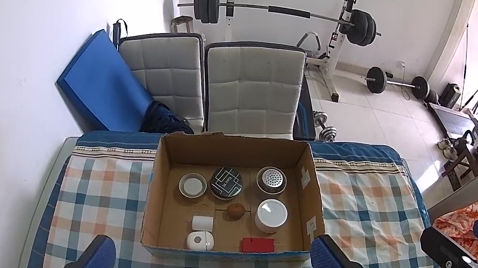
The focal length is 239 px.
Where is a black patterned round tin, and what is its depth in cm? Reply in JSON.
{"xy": [226, 181], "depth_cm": 54.3}
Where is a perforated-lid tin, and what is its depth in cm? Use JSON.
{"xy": [271, 180], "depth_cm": 51.0}
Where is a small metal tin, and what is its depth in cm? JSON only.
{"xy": [191, 185], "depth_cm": 53.9}
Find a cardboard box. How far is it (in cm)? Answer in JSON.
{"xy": [310, 191], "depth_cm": 48.6}
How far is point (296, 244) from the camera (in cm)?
48.4
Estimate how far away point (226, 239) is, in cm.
49.7
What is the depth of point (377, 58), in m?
1.952
